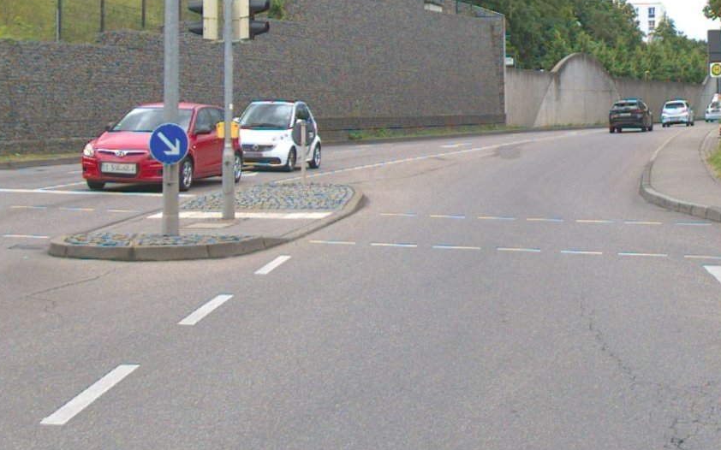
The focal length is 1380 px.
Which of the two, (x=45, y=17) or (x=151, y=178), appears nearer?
(x=151, y=178)

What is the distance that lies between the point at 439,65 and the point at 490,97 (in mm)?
7445

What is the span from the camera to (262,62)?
49070mm

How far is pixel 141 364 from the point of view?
27.3 ft

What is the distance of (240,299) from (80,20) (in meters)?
31.8

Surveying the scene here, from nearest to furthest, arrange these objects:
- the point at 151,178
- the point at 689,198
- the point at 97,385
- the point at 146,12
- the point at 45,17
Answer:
the point at 97,385
the point at 689,198
the point at 151,178
the point at 45,17
the point at 146,12

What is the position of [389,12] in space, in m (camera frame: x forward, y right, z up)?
(61.72, 1.28, 9.09)

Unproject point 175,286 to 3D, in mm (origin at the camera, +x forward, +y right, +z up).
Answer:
(11580, -1503, -471)

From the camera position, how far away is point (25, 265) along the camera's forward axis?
13.0m

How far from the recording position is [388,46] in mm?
60926

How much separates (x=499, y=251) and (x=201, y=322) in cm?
558

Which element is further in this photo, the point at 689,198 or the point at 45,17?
the point at 45,17

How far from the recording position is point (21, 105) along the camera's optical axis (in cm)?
3506

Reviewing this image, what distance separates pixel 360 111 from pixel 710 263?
143 feet

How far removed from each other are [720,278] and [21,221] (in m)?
9.28

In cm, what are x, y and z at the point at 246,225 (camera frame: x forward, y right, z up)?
(1675, -136, 1)

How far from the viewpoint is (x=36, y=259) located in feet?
44.2

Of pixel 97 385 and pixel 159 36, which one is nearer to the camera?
pixel 97 385

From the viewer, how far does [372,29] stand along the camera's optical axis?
195 ft

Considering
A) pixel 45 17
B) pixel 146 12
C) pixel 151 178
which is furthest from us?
pixel 146 12

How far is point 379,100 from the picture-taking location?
59.3 m

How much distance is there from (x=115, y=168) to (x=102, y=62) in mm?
15869

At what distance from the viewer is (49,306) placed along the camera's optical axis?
34.1ft
